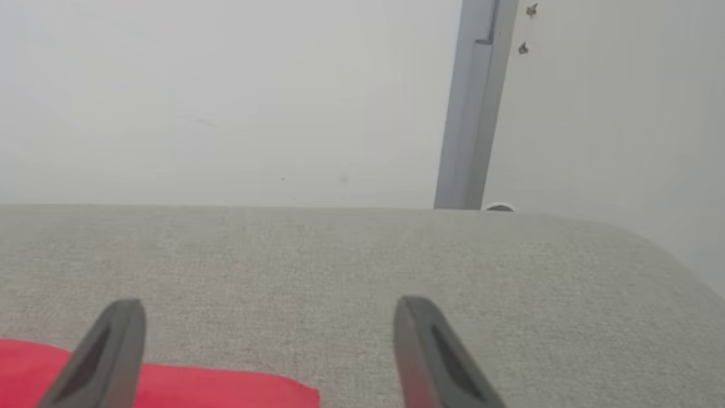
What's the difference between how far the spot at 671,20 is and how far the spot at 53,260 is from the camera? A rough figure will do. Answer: 33 cm
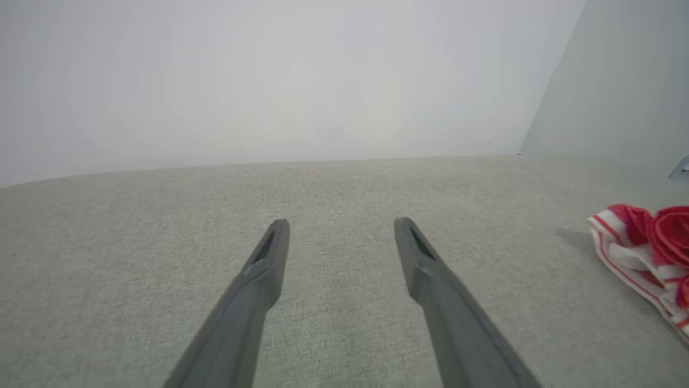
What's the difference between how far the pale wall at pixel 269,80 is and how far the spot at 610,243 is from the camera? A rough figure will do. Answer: 24 cm
